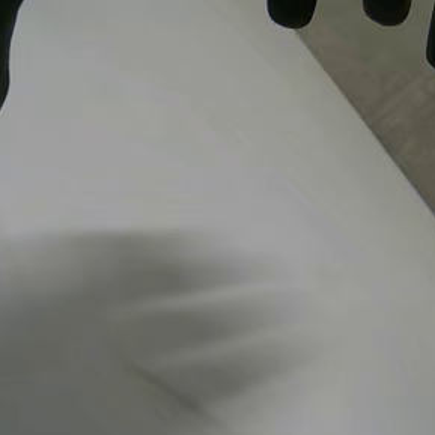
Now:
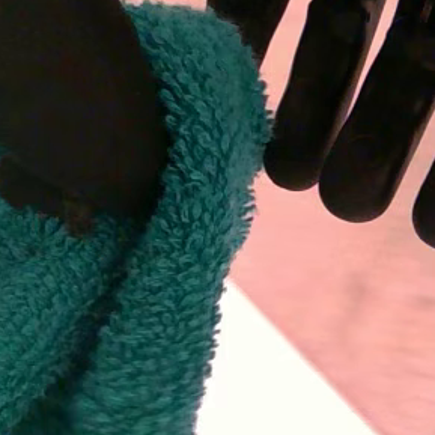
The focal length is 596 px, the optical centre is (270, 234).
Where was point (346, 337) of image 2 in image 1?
[428, 125]
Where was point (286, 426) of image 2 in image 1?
[366, 175]
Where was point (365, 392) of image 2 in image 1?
out of view
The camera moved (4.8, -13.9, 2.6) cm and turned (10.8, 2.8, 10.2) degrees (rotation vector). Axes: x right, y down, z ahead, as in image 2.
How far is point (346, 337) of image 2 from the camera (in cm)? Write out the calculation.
Same point in image 1: (428, 125)
Lens distortion: small
Corrected for the turn = (428, 125) rotated by (-10.8, -2.8, -10.2) degrees = (383, 216)
Parallax in y = 216 - 337 = -121 px
Pixels from centre = 216 - 234 = -18 px
Depth = (focal length * move down - pixels from centre * move ahead) / parallax = (596 * (-13.9) - (-18) * 2.6) / (-121) = (-8284.4 - (-46.8)) / (-121) = -8237.6 / (-121) = 68.1 cm
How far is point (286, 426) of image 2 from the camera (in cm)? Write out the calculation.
Same point in image 1: (366, 175)
Lens distortion: small
Corrected for the turn = (366, 175) rotated by (-10.8, -2.8, -10.2) degrees = (334, 274)
Parallax in y = 274 - 426 = -152 px
Pixels from centre = 274 - 234 = 40 px
Depth = (focal length * move down - pixels from centre * move ahead) / parallax = (596 * (-13.9) - 40 * 2.6) / (-152) = (-8284.4 - 104) / (-152) = -8388.4 / (-152) = 55.2 cm
